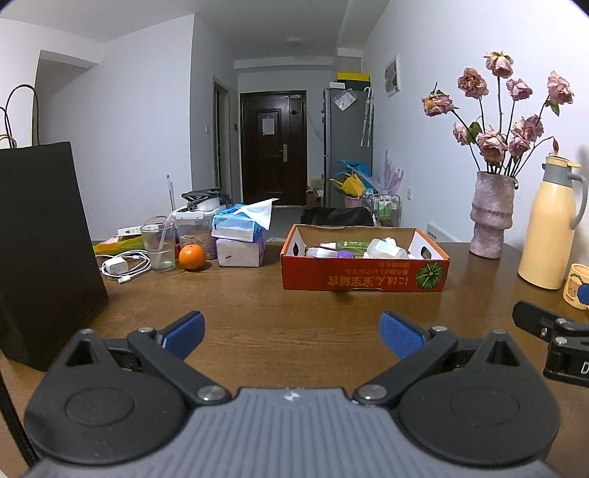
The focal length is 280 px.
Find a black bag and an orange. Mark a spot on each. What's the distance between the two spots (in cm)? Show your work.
Black bag: pixel (317, 216), depth: about 175.8 cm
Orange: pixel (191, 257), depth: about 59.9 cm
Offset in the image plane: about 44.4 cm
Depth offset = 175.8 - 59.9 = 115.9 cm
Total distance = sqrt(offset in the image plane^2 + depth offset^2) = sqrt(44.4^2 + 115.9^2) = 124.1 cm
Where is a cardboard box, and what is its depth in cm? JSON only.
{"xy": [303, 273], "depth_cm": 51.1}
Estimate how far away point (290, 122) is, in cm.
453.5
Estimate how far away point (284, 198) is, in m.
4.974
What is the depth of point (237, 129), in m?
4.494
